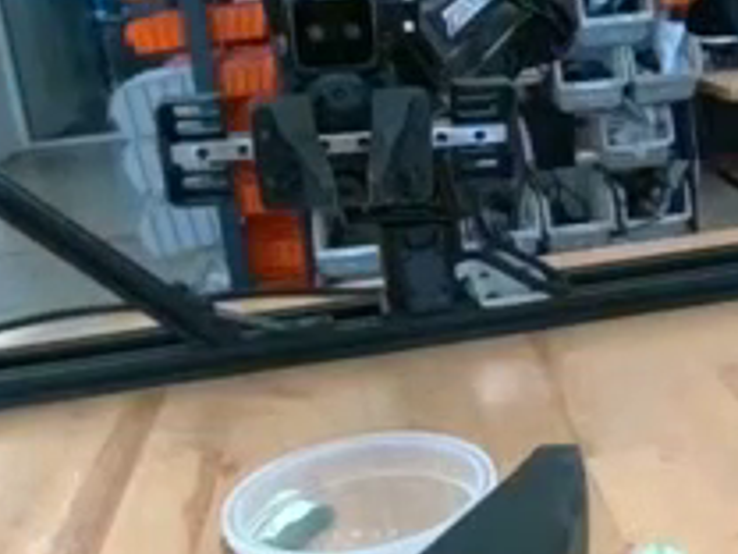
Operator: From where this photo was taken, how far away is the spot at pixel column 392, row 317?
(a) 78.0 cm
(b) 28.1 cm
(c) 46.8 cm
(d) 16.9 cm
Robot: a
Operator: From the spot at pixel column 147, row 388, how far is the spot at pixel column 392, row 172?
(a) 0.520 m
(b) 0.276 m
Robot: b
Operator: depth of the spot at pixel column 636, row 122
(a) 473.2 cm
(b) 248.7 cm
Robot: b
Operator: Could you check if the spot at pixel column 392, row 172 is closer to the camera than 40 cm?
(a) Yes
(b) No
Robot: b
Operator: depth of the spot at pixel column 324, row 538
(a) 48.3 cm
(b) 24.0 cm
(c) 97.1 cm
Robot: a
